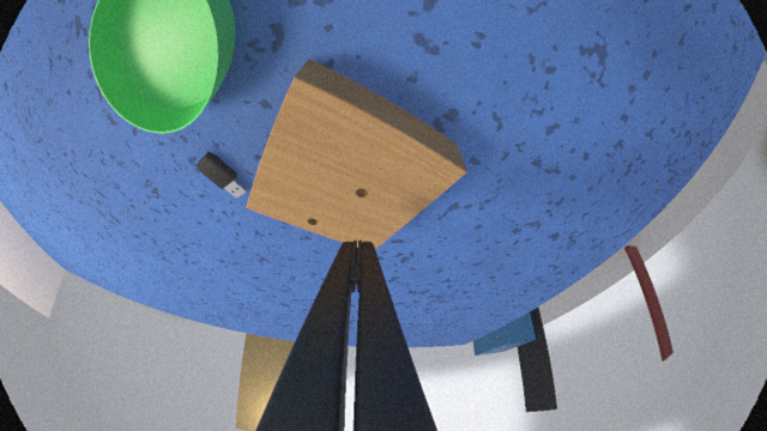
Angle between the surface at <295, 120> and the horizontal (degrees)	0
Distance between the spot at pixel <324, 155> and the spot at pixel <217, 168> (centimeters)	7.6
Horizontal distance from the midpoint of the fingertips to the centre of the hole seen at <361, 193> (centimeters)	0.9
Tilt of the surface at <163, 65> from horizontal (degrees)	0
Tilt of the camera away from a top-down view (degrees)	51
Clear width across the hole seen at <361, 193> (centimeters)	0.6
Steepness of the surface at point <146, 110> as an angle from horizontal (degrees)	80
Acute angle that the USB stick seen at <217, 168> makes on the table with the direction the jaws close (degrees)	61
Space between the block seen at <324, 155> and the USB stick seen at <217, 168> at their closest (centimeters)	0.8
